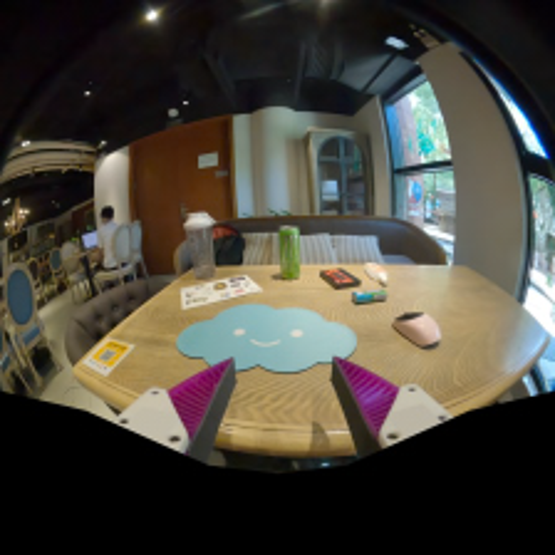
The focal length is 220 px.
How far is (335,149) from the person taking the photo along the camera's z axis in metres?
2.36

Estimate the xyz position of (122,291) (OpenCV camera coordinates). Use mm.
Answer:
(-649, 59, 734)

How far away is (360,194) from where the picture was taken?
2.65 meters

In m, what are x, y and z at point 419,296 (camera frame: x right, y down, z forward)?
(0.366, 0.049, 0.469)

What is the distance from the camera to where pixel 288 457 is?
166 millimetres

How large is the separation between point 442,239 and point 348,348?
182.2 cm

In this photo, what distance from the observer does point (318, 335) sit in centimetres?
35.8

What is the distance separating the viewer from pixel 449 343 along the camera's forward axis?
28.2 centimetres

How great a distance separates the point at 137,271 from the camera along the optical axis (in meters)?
3.02

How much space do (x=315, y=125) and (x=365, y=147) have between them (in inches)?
32.40

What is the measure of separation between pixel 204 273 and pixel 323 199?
2229mm

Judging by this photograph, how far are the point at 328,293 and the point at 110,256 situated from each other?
2566 mm

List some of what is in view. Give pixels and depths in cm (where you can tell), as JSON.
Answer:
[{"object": "printed white sheet", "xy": [219, 291], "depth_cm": 58.1}, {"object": "round wooden table", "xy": [149, 385]}, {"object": "small computer mouse", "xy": [417, 328], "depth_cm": 31.0}, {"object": "light blue cloud-shaped mat", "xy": [268, 340], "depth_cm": 35.5}, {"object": "yellow card", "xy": [107, 355], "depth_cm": 29.4}, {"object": "grey sofa", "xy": [335, 246], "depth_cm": 143.7}]

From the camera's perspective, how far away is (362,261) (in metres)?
1.28

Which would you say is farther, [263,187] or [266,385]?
[263,187]

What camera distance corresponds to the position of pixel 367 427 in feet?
0.23

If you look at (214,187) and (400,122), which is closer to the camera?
(400,122)

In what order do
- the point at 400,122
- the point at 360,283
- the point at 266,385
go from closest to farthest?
1. the point at 266,385
2. the point at 360,283
3. the point at 400,122
